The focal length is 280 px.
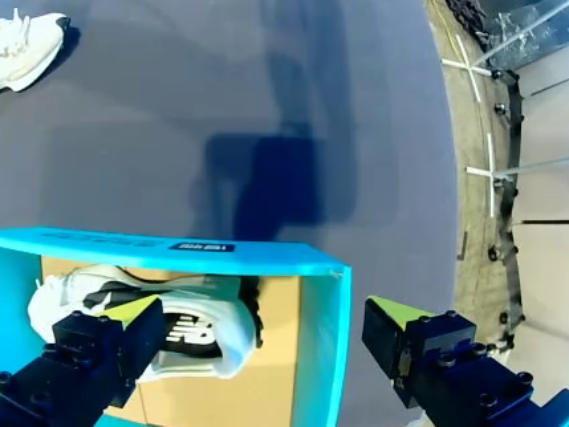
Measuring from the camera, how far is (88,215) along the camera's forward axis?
29.3 centimetres

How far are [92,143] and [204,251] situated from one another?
229 millimetres

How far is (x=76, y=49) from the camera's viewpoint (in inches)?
11.23

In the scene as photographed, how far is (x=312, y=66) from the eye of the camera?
332mm

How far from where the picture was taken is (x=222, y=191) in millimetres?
316

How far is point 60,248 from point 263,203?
220 mm

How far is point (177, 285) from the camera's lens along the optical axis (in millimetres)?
276

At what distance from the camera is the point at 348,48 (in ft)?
1.115

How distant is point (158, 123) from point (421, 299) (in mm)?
419

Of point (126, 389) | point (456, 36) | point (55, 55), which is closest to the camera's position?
point (126, 389)

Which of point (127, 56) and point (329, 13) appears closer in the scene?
point (127, 56)

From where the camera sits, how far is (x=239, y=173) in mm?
319

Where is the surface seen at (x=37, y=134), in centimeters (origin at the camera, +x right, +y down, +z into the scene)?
(-35.9, -10.9, 27.9)

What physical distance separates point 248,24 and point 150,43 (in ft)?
0.462

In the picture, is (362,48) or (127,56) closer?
(127,56)

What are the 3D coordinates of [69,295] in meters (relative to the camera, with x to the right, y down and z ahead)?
(-0.230, 0.094, 0.230)

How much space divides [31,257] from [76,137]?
17.8 cm

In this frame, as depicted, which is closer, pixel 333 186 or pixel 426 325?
pixel 426 325

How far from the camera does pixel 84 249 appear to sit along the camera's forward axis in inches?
6.65

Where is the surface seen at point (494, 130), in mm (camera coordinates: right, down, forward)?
(1267, -463, 1280)

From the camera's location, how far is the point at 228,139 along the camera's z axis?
0.318m

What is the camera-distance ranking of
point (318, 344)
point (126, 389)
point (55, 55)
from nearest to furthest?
1. point (126, 389)
2. point (318, 344)
3. point (55, 55)

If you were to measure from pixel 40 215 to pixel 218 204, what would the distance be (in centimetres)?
26.4
